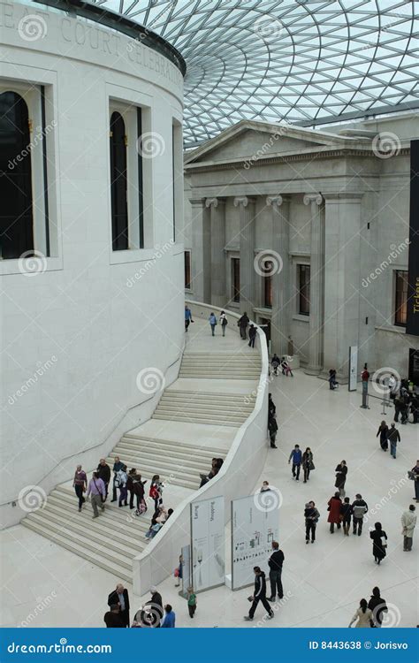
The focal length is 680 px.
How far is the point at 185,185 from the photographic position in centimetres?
4772

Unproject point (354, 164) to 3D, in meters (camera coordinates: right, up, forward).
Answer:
(6.92, 7.98, 32.78)

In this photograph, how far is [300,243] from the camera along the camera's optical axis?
123ft

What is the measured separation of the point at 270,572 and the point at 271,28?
3466 centimetres

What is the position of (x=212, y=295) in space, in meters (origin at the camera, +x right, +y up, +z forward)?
(0.21, 2.38, 45.41)

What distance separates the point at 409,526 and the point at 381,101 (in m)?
38.5

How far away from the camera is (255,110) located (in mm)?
56656

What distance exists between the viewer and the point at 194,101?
59.8 metres

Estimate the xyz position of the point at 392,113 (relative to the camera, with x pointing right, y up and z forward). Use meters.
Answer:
(13.48, 16.09, 50.53)

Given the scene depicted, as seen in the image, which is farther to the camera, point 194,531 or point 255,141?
point 255,141

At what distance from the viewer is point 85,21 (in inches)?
780

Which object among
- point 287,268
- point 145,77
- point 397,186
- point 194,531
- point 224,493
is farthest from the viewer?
point 287,268

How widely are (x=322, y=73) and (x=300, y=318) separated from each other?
64.7 ft

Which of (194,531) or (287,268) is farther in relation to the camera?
(287,268)

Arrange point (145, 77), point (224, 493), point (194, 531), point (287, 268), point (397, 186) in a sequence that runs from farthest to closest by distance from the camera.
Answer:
point (287, 268) → point (397, 186) → point (145, 77) → point (224, 493) → point (194, 531)

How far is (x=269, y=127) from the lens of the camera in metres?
36.9

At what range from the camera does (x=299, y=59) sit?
4597 cm

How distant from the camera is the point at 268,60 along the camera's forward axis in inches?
1843

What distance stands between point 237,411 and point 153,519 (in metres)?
8.29

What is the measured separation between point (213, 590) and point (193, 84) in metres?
45.4

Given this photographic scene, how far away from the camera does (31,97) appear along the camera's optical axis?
19078 mm

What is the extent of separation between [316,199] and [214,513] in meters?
23.0

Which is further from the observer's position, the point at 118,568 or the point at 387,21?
the point at 387,21
